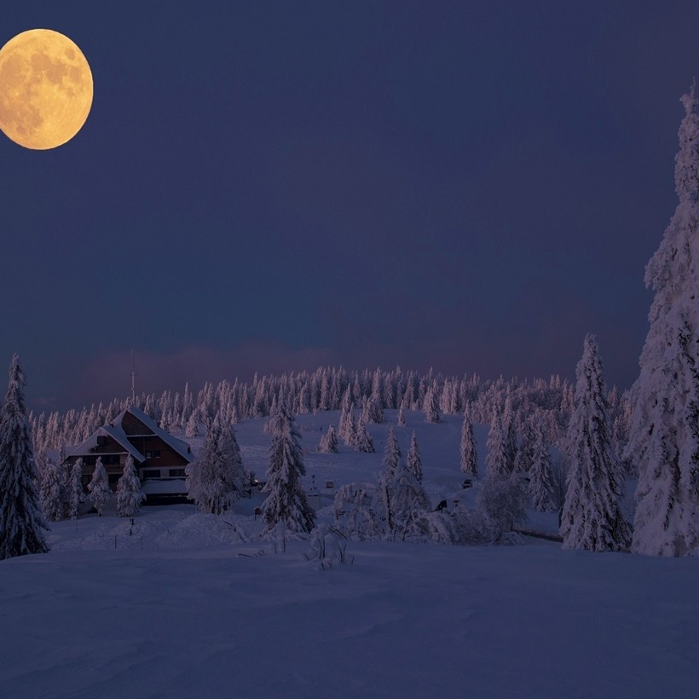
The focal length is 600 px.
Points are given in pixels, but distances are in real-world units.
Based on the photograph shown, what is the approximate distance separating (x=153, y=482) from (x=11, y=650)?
67.7 meters

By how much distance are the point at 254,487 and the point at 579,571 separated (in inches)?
2896

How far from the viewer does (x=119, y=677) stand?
3316 millimetres

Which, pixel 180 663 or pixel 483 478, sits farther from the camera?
pixel 483 478

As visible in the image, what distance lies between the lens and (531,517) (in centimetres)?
6784

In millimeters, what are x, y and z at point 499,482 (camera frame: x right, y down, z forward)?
(11551, 10273, 47198)

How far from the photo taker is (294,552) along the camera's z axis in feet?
27.6

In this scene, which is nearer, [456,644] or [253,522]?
[456,644]

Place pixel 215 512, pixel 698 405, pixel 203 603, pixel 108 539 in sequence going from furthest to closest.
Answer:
pixel 215 512 > pixel 108 539 > pixel 698 405 > pixel 203 603

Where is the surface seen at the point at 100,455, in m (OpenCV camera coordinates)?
(-26.83, 11.42, 64.34)

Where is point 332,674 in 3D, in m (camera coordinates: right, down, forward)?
(-0.10, 1.84, 3.44)

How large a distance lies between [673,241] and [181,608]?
14744 mm

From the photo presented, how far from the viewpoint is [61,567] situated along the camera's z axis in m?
7.41

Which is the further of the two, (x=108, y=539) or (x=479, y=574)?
(x=108, y=539)

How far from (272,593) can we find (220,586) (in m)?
0.65

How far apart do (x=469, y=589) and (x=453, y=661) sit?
7.38ft

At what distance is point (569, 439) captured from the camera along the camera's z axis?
30261mm

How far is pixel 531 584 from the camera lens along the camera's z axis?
20.3 ft

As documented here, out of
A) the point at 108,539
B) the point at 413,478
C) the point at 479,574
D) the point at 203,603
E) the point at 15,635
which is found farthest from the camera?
the point at 108,539

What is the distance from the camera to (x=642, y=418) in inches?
600

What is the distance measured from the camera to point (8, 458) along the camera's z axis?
33971 mm

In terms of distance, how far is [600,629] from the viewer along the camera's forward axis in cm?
455

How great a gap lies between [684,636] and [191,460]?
2713 inches
